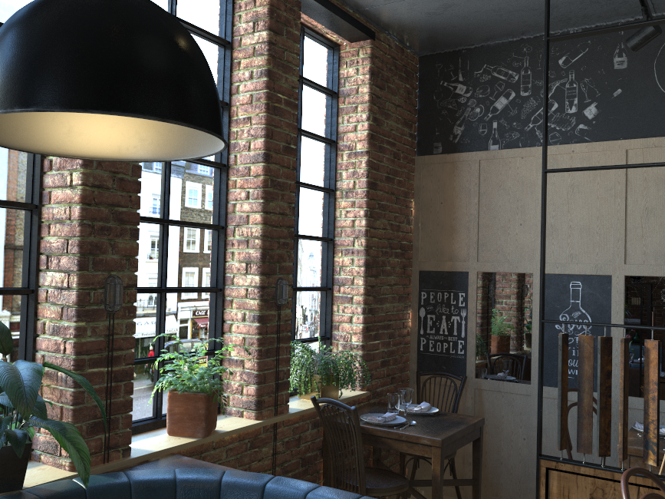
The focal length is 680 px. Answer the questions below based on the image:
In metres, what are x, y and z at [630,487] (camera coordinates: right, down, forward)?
(1.21, 0.97, 2.92)

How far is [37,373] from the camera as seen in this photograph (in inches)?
81.3

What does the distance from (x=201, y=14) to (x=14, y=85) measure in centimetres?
264

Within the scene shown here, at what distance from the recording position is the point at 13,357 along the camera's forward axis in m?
2.56

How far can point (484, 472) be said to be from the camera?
16.4 feet

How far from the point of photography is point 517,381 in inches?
193

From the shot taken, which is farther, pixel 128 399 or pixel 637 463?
pixel 637 463

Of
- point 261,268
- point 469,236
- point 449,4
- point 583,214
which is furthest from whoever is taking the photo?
point 469,236

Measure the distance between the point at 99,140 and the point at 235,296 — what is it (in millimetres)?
2112

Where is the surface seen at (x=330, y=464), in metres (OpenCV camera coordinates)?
(-0.01, 1.29, 4.10)

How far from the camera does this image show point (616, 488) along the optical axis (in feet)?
9.67

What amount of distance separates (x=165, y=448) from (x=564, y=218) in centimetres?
317

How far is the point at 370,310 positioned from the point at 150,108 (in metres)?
3.65

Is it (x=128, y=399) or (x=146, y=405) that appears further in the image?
(x=146, y=405)

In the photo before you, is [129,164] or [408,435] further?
[408,435]

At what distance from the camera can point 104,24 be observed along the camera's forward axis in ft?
3.76

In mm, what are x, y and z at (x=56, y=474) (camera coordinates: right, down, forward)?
(-1028, 844, 2427)

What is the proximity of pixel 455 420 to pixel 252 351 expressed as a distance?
1464 millimetres

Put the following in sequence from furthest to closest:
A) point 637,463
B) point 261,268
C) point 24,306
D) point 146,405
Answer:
point 637,463, point 261,268, point 146,405, point 24,306

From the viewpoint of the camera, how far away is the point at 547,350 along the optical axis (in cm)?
482

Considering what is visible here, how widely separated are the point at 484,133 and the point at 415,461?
242cm

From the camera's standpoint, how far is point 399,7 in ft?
14.5

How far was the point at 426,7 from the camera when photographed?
14.5ft
